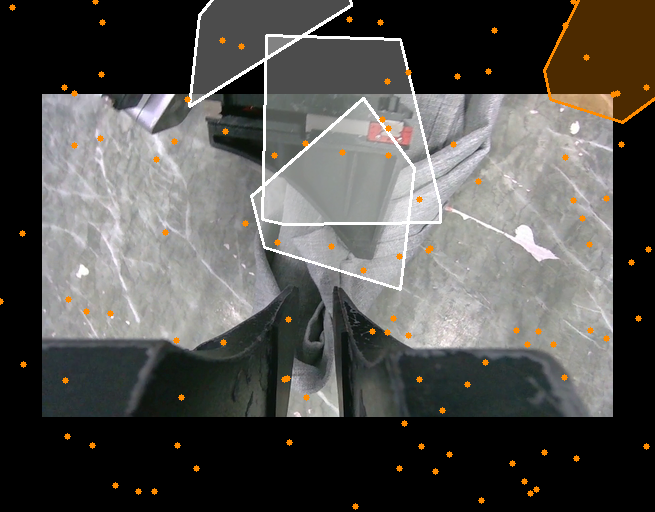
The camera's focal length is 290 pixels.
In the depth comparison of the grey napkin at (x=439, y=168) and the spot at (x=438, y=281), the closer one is the grey napkin at (x=439, y=168).
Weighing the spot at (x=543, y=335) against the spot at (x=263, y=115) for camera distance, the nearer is the spot at (x=263, y=115).
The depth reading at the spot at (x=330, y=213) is 0.181m.
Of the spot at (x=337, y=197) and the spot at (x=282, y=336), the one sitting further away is the spot at (x=337, y=197).
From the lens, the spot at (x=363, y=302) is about 0.209m away.
